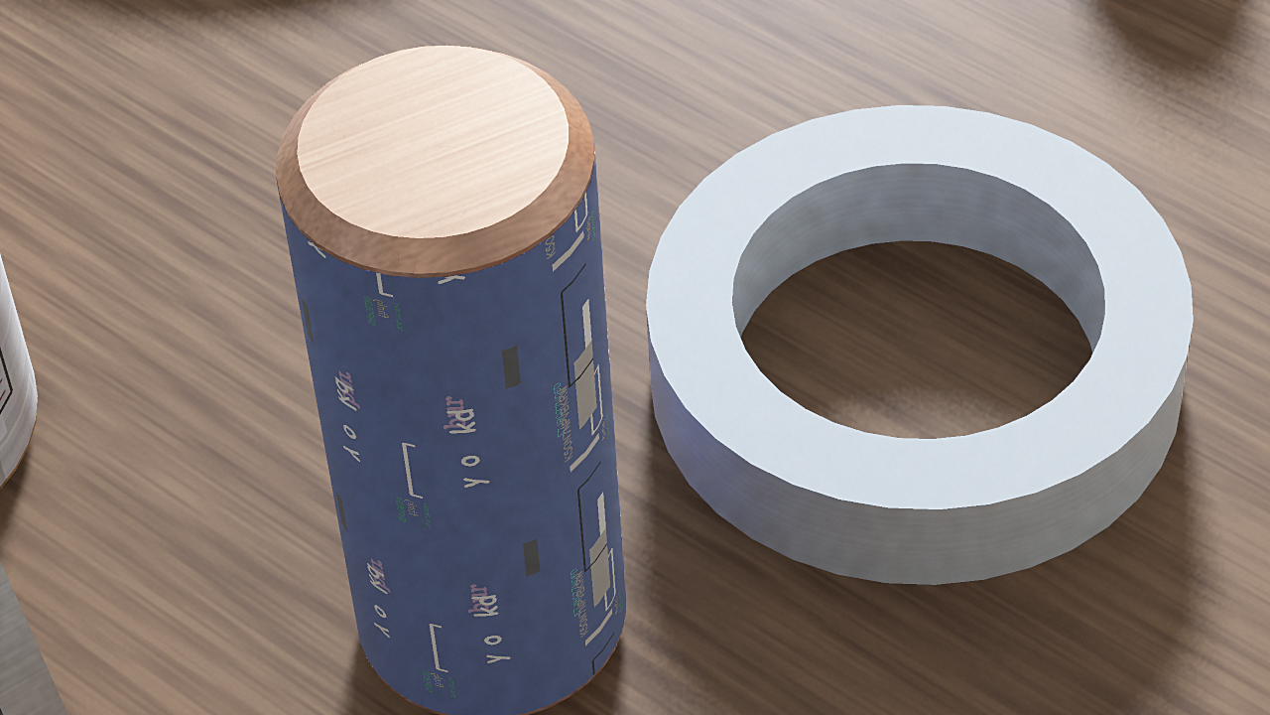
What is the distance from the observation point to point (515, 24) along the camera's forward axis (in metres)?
0.726

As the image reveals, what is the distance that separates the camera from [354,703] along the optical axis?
60.1cm

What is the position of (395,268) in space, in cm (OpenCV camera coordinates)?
(-3.8, -1.4, 49.8)

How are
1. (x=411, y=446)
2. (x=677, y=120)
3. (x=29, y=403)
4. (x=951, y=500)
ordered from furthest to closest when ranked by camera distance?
(x=677, y=120), (x=29, y=403), (x=951, y=500), (x=411, y=446)

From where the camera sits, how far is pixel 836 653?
604 mm

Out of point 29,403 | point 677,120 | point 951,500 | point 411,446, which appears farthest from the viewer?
point 677,120

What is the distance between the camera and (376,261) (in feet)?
1.635

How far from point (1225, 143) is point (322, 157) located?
0.847ft

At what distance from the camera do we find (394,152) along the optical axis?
1.673ft

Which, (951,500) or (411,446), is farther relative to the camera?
(951,500)

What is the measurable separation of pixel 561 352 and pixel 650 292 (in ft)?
0.372

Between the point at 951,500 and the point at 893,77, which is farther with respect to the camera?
the point at 893,77

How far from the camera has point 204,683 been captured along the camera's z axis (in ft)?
1.986

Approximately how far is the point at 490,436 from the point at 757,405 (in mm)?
99

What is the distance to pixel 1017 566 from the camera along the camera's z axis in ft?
2.015

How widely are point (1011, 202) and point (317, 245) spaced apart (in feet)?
0.664

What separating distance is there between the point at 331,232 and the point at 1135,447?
0.187 meters

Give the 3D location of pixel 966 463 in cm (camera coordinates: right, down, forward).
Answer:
(6.5, 2.1, 60.3)

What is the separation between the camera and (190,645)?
61.1 cm

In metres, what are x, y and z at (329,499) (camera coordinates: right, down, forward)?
(-0.062, 0.029, 0.634)

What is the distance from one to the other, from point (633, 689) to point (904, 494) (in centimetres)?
6.5

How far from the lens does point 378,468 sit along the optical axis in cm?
54.0
